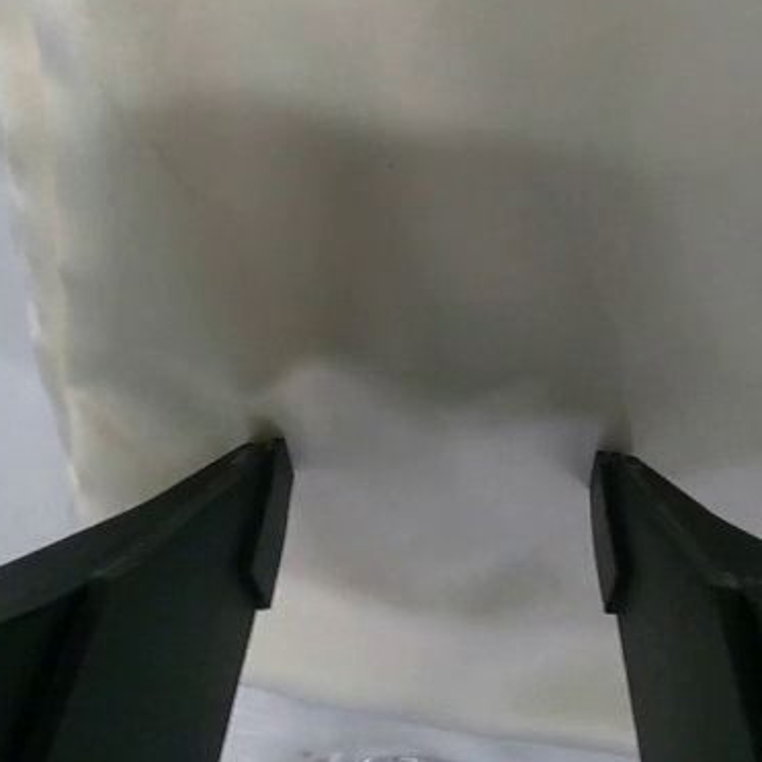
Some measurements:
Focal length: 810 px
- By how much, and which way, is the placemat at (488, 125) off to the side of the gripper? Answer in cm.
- 0.9 centimeters right
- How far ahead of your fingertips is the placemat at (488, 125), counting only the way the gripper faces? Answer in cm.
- ~1.7 centimeters
